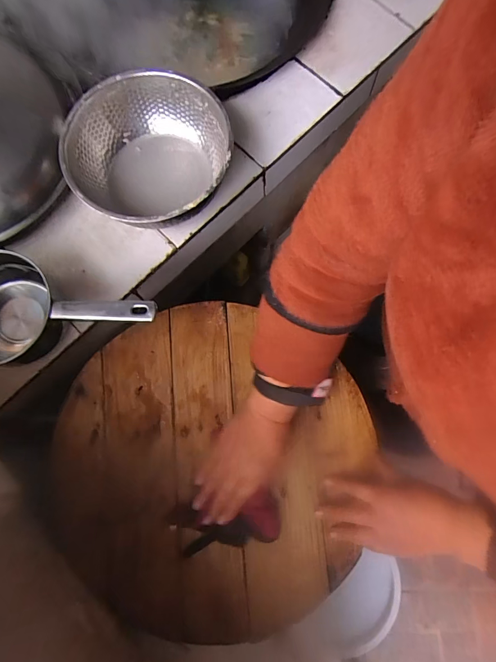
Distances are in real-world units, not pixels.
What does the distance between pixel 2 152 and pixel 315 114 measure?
549 mm

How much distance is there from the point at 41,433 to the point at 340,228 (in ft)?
1.682

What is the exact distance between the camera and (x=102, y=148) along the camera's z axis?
0.589 metres

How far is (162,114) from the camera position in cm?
59.6

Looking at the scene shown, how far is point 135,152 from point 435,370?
59.4 cm

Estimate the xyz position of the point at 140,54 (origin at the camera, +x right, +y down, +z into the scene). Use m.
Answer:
(-0.240, -0.617, 0.820)

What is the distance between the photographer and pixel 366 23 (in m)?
0.649

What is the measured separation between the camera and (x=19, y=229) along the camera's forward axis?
0.574 meters

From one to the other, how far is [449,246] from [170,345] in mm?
410

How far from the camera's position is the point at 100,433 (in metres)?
0.496

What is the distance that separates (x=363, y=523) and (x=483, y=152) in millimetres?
421

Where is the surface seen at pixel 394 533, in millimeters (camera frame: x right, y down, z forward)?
(174, 241, 400)

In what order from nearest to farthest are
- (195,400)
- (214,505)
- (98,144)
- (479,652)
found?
1. (214,505)
2. (195,400)
3. (98,144)
4. (479,652)

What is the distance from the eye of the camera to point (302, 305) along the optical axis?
34.2 cm

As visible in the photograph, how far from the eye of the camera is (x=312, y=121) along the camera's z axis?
617 mm

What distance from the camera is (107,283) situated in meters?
0.564

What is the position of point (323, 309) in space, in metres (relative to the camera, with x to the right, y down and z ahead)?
(0.074, -0.020, 0.340)

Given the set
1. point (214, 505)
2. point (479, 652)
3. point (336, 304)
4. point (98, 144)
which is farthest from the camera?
point (479, 652)

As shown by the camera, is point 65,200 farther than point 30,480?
Yes

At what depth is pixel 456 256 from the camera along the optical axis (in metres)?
0.190

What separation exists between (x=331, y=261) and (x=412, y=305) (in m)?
0.086

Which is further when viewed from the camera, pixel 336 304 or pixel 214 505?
pixel 214 505

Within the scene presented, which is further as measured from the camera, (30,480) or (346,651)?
(346,651)
